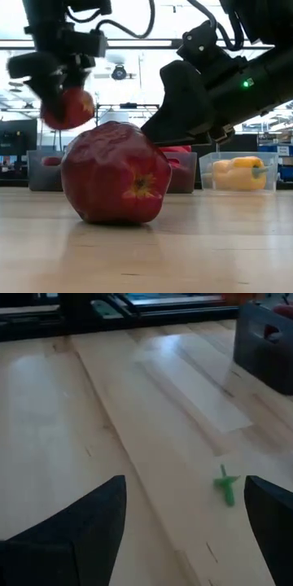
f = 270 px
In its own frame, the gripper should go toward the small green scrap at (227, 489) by 3.8 centimetres to the right and 5.0 centimetres down.
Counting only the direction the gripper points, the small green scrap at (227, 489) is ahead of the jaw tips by 8.1 centimetres.
